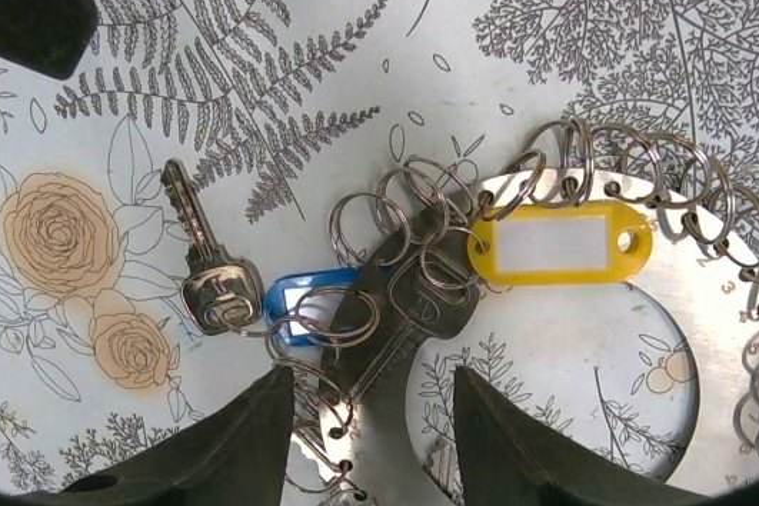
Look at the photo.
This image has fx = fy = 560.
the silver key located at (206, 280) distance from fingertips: 6 cm.
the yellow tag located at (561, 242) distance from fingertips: 6 cm.
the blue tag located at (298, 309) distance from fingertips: 4 cm.
